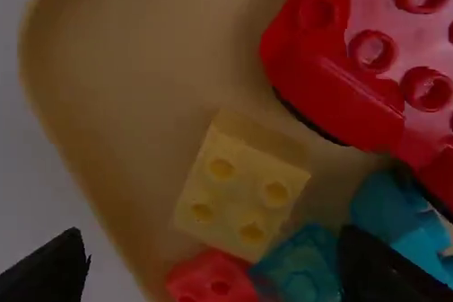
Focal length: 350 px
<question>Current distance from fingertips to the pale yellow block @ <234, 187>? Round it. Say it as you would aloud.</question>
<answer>two centimetres</answer>
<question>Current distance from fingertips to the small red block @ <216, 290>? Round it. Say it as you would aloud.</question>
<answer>five centimetres</answer>
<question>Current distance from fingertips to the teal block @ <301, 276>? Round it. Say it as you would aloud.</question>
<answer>five centimetres</answer>
